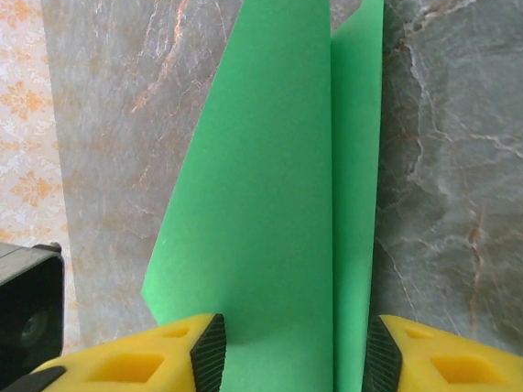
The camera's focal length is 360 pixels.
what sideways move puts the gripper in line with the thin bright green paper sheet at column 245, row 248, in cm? Looks like 1.5 cm to the left.
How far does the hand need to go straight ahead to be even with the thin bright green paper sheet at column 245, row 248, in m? Looks like 0.016 m.
